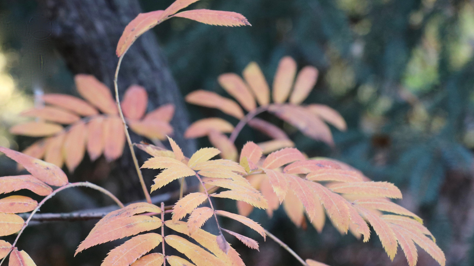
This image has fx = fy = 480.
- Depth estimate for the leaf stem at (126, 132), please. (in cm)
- 27.3 centimeters
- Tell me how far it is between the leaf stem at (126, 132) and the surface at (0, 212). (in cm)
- 8.0 centimeters
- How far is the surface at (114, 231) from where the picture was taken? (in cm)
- 21.7 centimeters
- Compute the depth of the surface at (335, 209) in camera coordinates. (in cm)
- 23.7 centimeters
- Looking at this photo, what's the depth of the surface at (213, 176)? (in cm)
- 22.9 centimeters
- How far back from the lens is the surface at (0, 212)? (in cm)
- 23.5 centimeters
